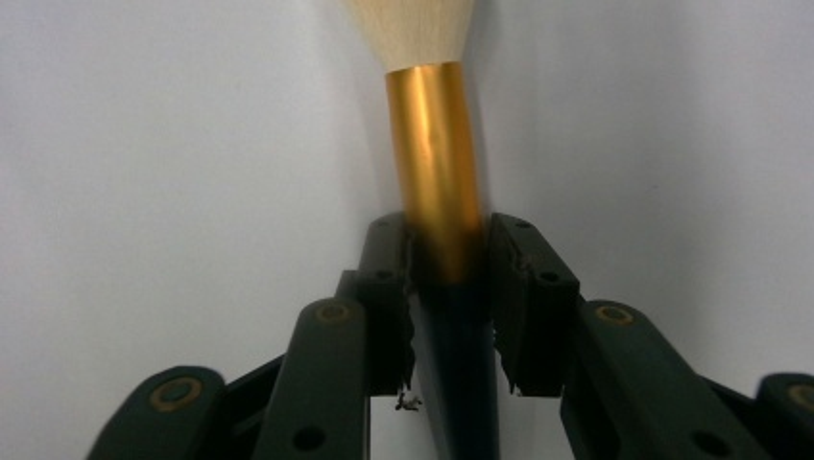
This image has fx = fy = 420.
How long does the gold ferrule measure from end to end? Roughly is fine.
4 cm.
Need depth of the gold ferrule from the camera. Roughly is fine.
8 cm.
